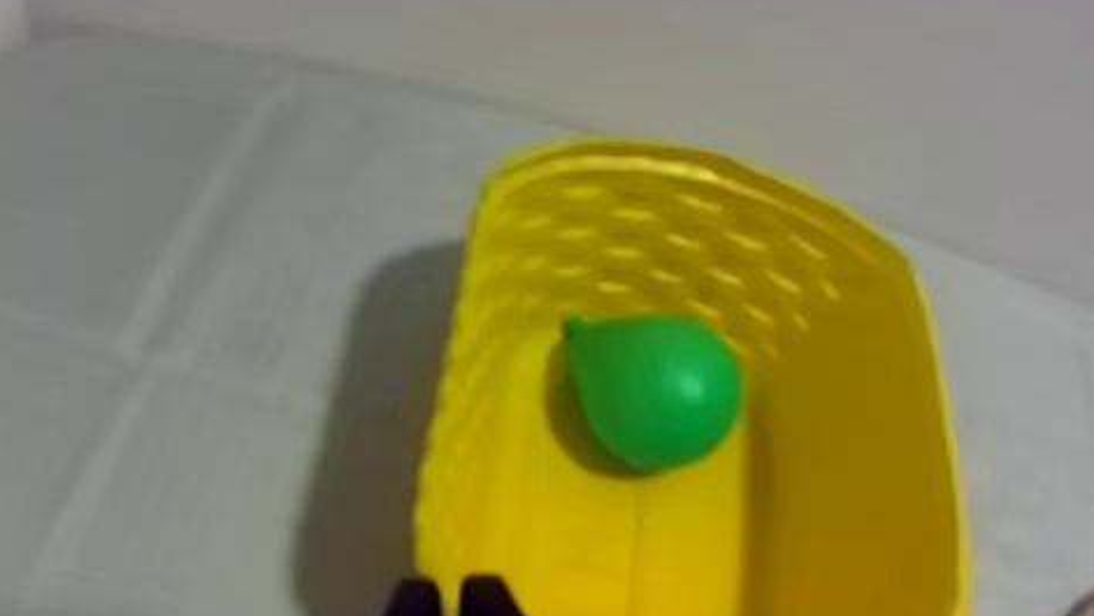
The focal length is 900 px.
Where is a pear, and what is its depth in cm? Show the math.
Pixel: (653, 391)
Endpoints: (572, 395), (742, 395)
Apparent span = 742 - 572 = 170 px
True span ≈ 7.4 cm
Depth = focal length × true span / apparent span = 900 × 7.4 / 170 = 39.2 cm
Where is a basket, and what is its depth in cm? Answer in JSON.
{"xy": [867, 554], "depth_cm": 31.2}
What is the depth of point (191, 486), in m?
0.380
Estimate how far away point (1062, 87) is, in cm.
39.8
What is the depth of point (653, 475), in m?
0.396
